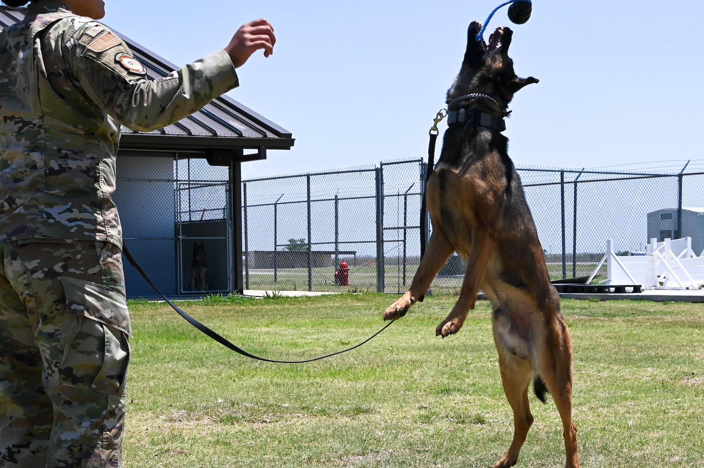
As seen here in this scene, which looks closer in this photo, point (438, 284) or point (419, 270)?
point (419, 270)

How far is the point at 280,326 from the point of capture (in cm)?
1157

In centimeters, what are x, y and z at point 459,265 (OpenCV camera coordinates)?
(252, 73, 1927)

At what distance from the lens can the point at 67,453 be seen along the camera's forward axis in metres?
2.56

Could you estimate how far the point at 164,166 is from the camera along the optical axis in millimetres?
17960

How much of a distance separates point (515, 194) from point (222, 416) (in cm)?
285

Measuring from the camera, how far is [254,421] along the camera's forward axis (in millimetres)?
5683

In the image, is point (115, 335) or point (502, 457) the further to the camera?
point (502, 457)

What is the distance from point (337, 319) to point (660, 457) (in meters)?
7.88

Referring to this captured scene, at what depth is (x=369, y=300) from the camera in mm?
15754

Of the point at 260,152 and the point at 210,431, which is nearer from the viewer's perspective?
the point at 210,431

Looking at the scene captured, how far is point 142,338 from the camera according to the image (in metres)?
10.0

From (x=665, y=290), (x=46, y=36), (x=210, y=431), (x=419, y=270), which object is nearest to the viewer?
(x=46, y=36)

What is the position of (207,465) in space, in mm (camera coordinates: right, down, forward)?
(-799, 1282, 4589)

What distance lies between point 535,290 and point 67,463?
2302 millimetres

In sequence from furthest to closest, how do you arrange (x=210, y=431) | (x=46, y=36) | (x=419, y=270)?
(x=210, y=431) → (x=419, y=270) → (x=46, y=36)

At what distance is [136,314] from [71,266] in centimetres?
1108

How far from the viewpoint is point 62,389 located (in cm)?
255

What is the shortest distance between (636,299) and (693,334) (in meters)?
5.39

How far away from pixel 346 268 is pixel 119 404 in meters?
17.9

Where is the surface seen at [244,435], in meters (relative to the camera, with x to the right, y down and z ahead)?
(-0.68, 1.28, 5.27)

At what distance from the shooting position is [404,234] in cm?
1770

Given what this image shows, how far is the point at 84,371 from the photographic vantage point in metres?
2.53
